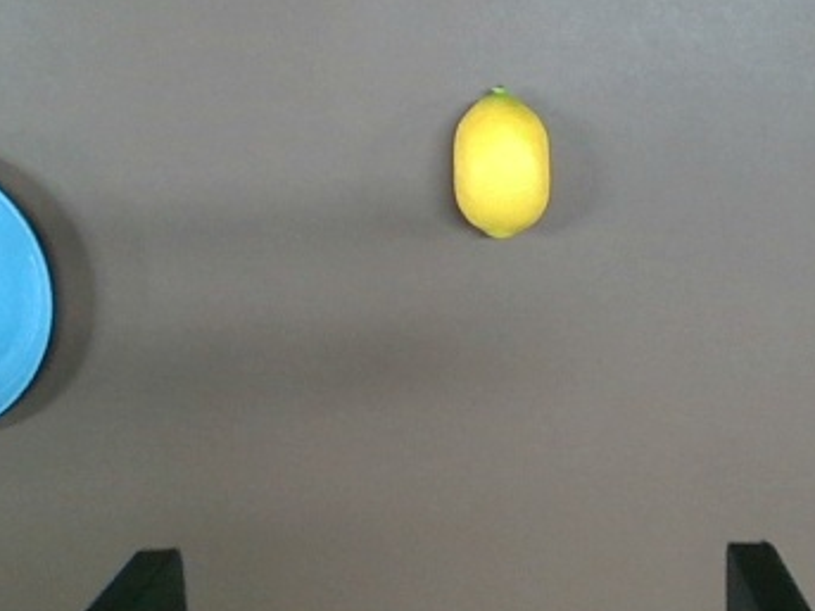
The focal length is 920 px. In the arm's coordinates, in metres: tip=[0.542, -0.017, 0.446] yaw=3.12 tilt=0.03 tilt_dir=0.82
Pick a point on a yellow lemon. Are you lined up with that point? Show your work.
Yellow lemon: at (500, 134)
Spot straight below the gripper: (507, 229)
Error right in the image ≈ -0.003 m
Error up in the image ≈ 0.059 m
Image right, in the arm's axes = (cos(yaw), sin(yaw)) = (cos(3.12), sin(3.12)) = (-1.000, 0.022)
Image up, in the arm's axes = (-sin(yaw), cos(yaw)) = (-0.022, -1.000)
Move = error right × image right + error up × image up = -0.003 × (-1.000, 0.022) + 0.059 × (-0.022, -1.000) = (0.002, -0.059) m
Goal = tip + move = (0.542, -0.017) + (0.002, -0.059) = (0.544, -0.076) m
Length of the move = √(0.002² + (-0.059)²) = 0.059 m
Lined up (within 0.02 m)? 0.059 ≥ 0.02, so no
